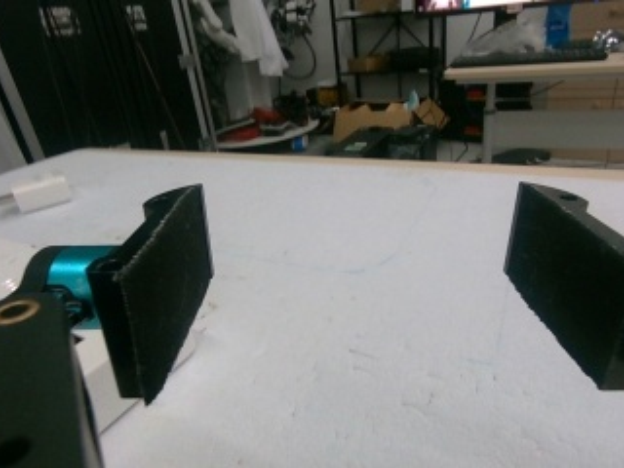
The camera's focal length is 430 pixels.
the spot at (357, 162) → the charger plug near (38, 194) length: 0.34 m
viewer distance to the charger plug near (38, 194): 0.45 m
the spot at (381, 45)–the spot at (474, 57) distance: 1.98 m
